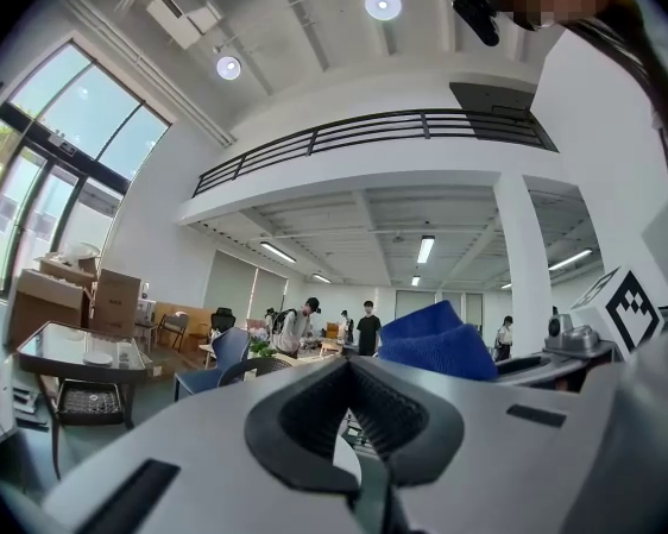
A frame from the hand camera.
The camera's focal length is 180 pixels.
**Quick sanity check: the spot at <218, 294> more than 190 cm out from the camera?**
yes

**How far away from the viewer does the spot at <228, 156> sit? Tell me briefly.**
Approximately 367 cm.

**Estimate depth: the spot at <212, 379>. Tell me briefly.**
That's 111 cm.

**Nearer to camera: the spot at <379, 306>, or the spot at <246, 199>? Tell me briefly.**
That's the spot at <246, 199>.

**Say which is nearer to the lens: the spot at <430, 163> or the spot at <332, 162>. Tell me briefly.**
I'd say the spot at <430, 163>.

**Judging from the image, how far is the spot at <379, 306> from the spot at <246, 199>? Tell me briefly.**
Somewhere around 475 cm.

